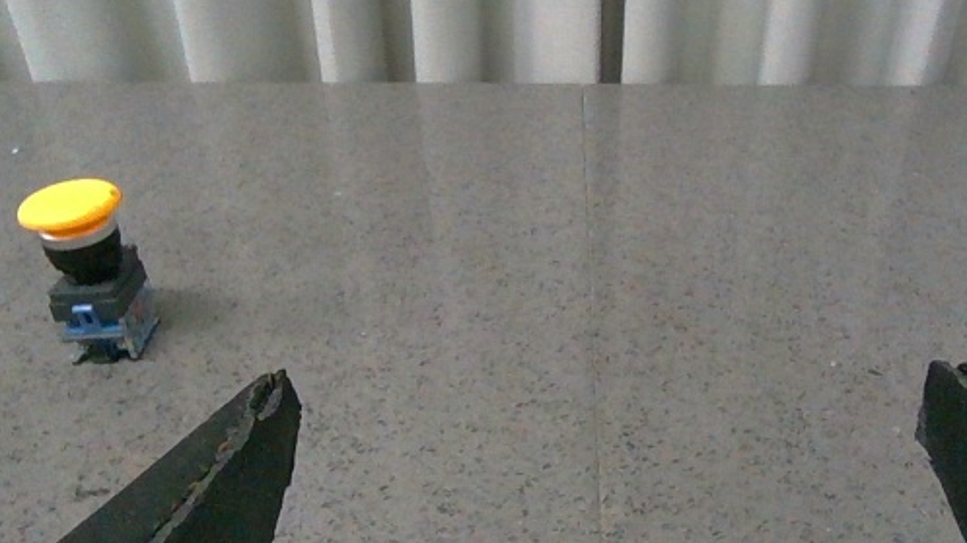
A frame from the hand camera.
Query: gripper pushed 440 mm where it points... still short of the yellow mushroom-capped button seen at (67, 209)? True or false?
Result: false
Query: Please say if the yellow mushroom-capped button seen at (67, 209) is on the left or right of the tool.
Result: Should be left.
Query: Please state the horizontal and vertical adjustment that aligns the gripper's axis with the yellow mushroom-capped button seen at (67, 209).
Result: Go 195 mm left and 84 mm down.
